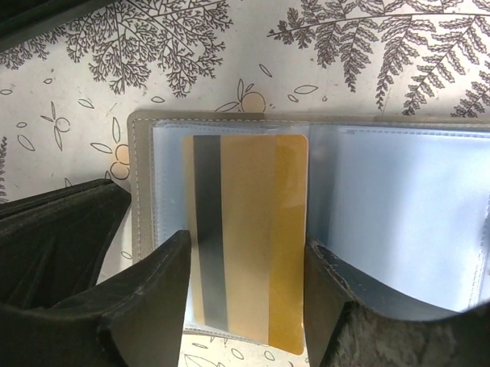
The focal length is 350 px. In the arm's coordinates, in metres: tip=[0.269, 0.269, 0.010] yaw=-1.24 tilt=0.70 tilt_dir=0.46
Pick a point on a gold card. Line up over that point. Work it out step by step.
Gold card: at (247, 202)
Spot straight below the gripper: (244, 240)
Gap right in the image ≈ 0.003 m
Gap up in the image ≈ 0.019 m
Image right, in the arm's axes = (cos(yaw), sin(yaw)) = (cos(-1.24), sin(-1.24)) = (0.325, -0.946)
Image up, in the arm's axes = (-sin(yaw), cos(yaw)) = (0.946, 0.325)
Move = gap right × image right + gap up × image up = 0.003 × (0.325, -0.946) + 0.019 × (0.946, 0.325) = (0.019, 0.003) m
Target = tip + move = (0.269, 0.269) + (0.019, 0.003) = (0.288, 0.272) m
Distance to move = √(0.019² + 0.003²) = 0.019 m
Lined up before the move (within 0.02 m)? 0.019 < 0.02, so yes
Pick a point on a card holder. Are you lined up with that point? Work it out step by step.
Card holder: at (418, 198)
Spot straight below the gripper: (244, 240)
Gap right in the image ≈ 0.067 m
Gap up in the image ≈ 0.022 m
Image right, in the arm's axes = (cos(yaw), sin(yaw)) = (cos(-1.24), sin(-1.24)) = (0.325, -0.946)
Image up, in the arm's axes = (-sin(yaw), cos(yaw)) = (0.946, 0.325)
Move = gap right × image right + gap up × image up = 0.067 × (0.325, -0.946) + 0.022 × (0.946, 0.325) = (0.043, -0.056) m
Target = tip + move = (0.269, 0.269) + (0.043, -0.056) = (0.312, 0.213) m
Distance to move = √(0.043² + (-0.056)²) = 0.071 m
Lined up (within 0.02 m)? 0.071 ≥ 0.02, so no
